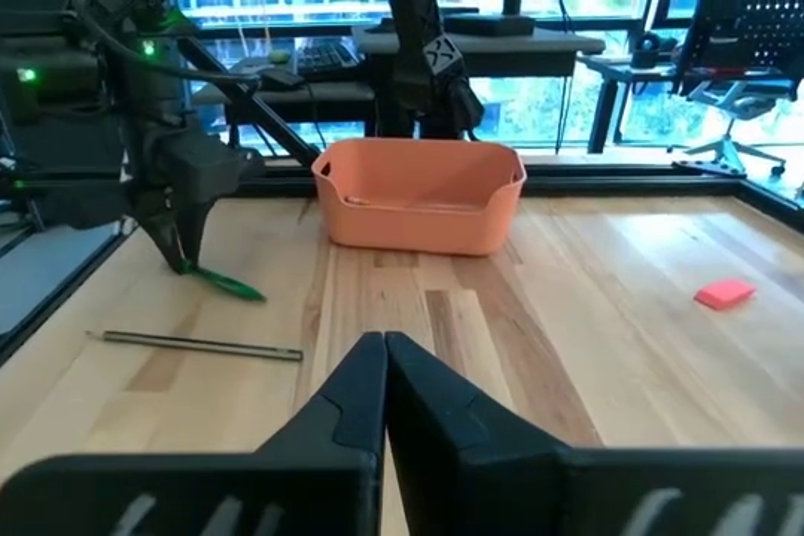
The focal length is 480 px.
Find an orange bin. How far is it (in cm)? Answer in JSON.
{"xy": [417, 194], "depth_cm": 58.2}
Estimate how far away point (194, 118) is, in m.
0.375
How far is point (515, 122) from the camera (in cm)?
320.5
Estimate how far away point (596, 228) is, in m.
0.532
